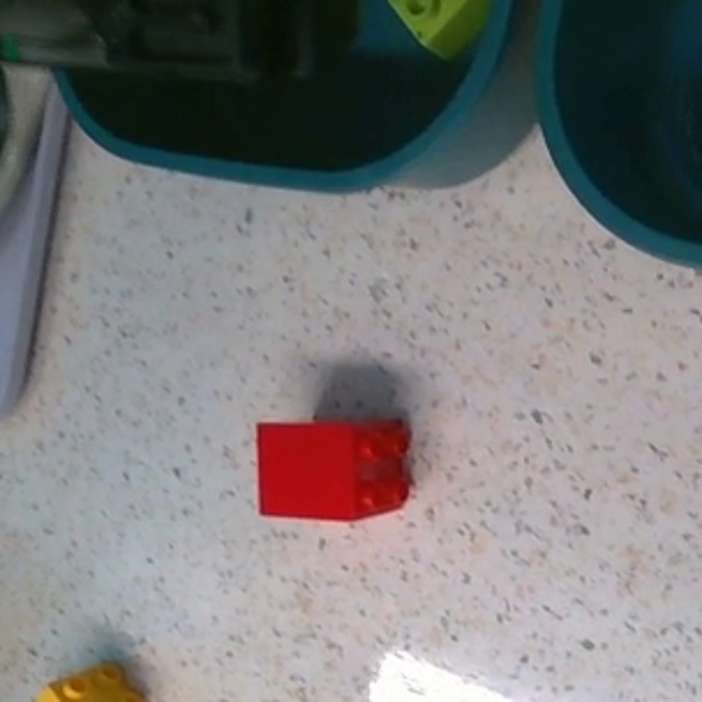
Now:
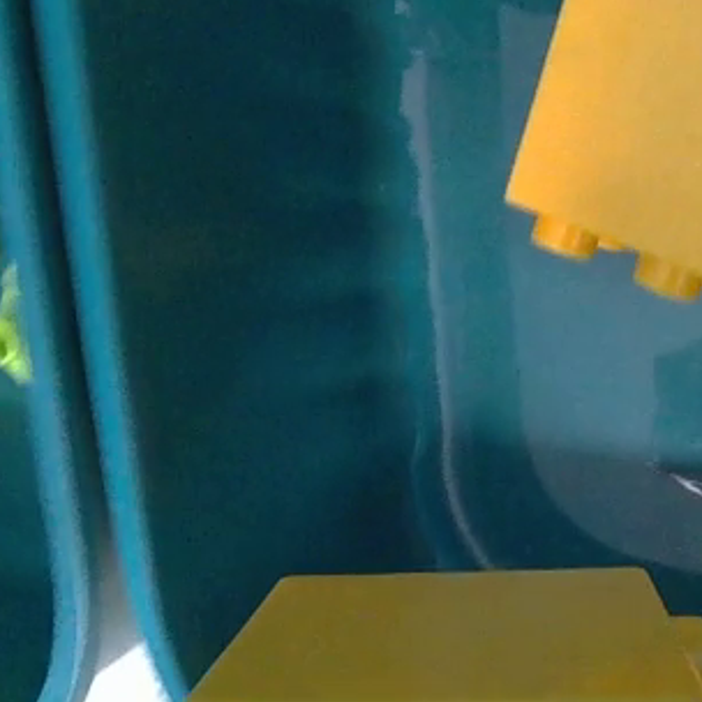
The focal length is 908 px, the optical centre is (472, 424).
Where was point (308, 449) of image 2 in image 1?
[625, 30]
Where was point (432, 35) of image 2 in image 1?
out of view
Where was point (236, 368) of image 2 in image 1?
out of view
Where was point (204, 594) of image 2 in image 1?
[574, 61]
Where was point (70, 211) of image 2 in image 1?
out of view
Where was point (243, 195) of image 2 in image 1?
out of view
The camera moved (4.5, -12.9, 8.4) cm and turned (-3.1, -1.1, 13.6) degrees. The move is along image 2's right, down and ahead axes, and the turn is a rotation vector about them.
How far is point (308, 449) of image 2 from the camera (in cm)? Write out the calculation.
Match in image 1: (625, 30)
Lens distortion: small
With the camera's turn undone = (625, 30) rotated by (3.1, 1.1, -13.6) degrees = (541, -59)
Parallax in y = -59 − 449 = -508 px
Pixels from centre = -59 − 424 = -483 px
Depth = (focal length × move down − pixels from centre × move ahead) / parallax = (908 × (-12.9) − (-483) × 8.4) / (-508) = (-11713.2 − (-4057.2)) / (-508) = -7656 / (-508) = 15.1 cm
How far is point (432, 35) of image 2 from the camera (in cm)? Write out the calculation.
Match in image 1: out of view, so can't triangulate
Estimated depth ≈ 15.5 cm
